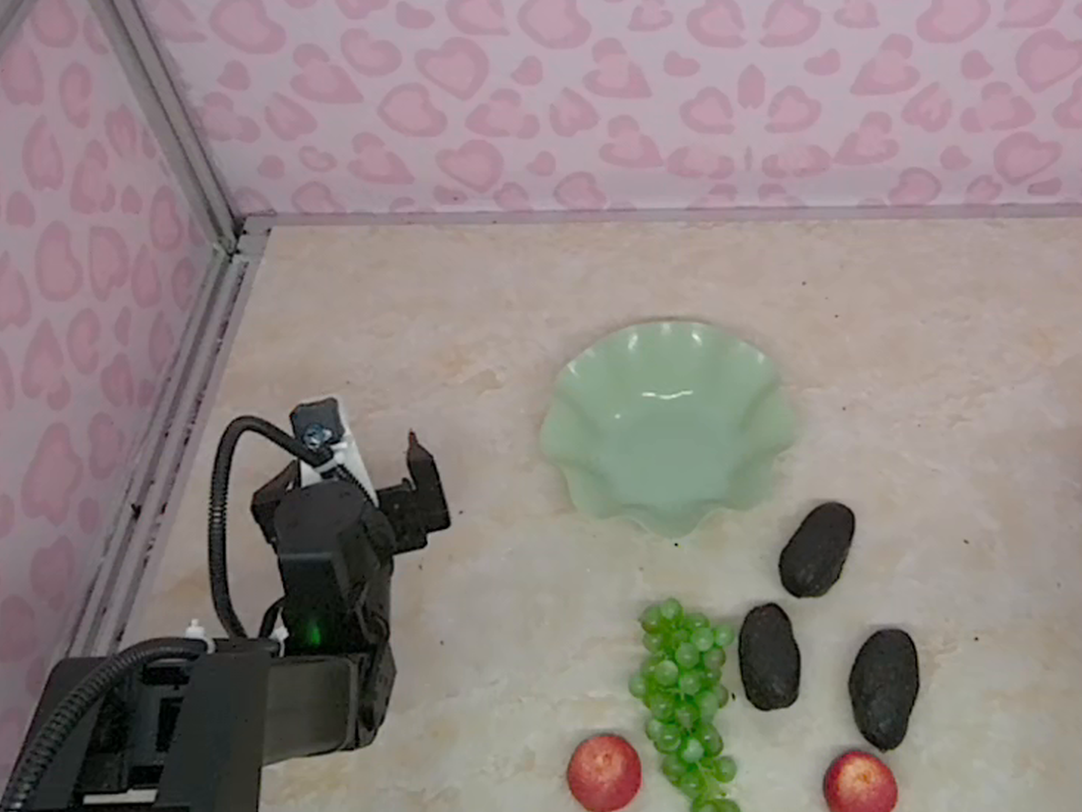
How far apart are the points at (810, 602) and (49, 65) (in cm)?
80.0
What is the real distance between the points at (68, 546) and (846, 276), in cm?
79.2
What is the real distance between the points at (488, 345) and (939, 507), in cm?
47.4
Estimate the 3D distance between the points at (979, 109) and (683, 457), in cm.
49.1
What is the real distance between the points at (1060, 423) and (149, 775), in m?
0.822
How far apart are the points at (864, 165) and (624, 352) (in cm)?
36.4
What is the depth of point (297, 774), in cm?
85.7
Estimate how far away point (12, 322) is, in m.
0.917
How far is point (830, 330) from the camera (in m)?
1.133
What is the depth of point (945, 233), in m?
1.220
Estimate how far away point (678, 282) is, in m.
1.177
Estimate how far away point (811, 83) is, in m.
1.138
